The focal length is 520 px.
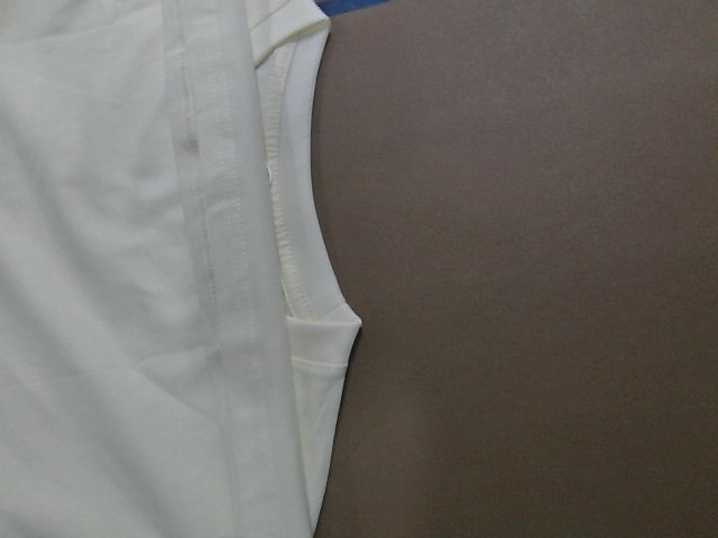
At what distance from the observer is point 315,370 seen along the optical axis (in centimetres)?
26.4

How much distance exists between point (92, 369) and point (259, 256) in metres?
0.119

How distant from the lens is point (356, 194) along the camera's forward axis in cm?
27.0

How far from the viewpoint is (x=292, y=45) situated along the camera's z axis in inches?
11.17

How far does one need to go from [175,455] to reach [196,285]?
0.091 m

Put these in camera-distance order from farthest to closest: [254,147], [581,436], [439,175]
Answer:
1. [254,147]
2. [439,175]
3. [581,436]

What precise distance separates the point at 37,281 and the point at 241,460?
0.166 meters

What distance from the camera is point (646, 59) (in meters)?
0.243

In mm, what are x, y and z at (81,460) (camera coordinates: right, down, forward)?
(-156, 108, 289)

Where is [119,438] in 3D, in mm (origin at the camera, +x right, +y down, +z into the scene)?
(-132, 94, 285)

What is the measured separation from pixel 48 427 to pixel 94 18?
24.7cm

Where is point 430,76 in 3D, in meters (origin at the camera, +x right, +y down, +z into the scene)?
(0.036, -0.098, 0.267)

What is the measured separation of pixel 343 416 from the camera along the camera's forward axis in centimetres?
26.1

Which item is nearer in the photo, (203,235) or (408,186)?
(408,186)

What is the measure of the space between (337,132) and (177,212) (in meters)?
0.100

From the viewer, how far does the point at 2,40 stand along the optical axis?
1.091 feet

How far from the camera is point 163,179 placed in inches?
11.61

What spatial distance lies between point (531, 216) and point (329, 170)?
10.5 cm

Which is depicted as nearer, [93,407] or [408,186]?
[408,186]

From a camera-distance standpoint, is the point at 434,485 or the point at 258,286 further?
the point at 258,286

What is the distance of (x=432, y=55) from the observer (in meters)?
0.267

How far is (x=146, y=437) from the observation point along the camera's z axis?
0.921 ft

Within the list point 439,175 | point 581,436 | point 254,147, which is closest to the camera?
point 581,436
